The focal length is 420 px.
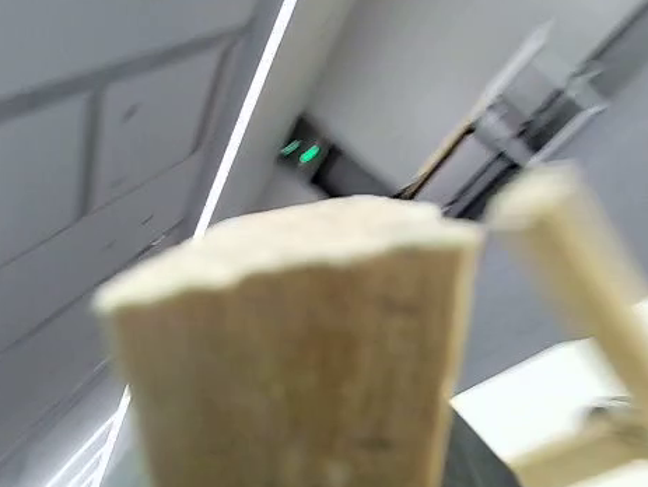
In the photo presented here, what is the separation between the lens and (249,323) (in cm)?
4.6

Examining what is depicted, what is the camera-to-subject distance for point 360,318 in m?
0.046

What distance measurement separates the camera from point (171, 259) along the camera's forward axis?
5.5cm

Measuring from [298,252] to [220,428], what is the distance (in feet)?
0.073

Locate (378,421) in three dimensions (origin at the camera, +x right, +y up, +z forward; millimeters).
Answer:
(6, -21, 47)

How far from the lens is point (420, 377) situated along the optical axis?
4.7 cm

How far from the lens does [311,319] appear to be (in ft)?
0.150

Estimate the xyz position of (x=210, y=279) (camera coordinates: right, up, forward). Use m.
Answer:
(-0.012, -0.004, 0.047)

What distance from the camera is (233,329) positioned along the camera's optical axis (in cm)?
4.6

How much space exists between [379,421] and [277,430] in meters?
0.012

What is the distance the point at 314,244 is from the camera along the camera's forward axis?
0.163 ft

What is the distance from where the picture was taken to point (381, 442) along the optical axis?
0.047 meters

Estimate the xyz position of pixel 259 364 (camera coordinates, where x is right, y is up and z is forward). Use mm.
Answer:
(-7, -14, 46)

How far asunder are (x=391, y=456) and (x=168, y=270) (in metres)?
0.034

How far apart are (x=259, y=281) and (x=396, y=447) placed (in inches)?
1.01

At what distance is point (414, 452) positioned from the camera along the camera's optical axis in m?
0.048
